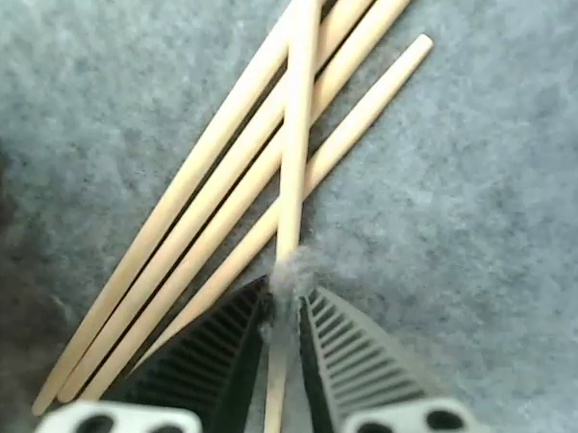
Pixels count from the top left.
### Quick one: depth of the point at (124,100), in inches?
4.0

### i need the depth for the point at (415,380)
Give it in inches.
3.4

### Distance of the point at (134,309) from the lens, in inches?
4.8

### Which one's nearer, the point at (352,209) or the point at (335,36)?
point at (335,36)

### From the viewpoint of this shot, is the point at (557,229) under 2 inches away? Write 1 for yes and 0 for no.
0

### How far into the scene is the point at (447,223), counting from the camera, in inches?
4.3

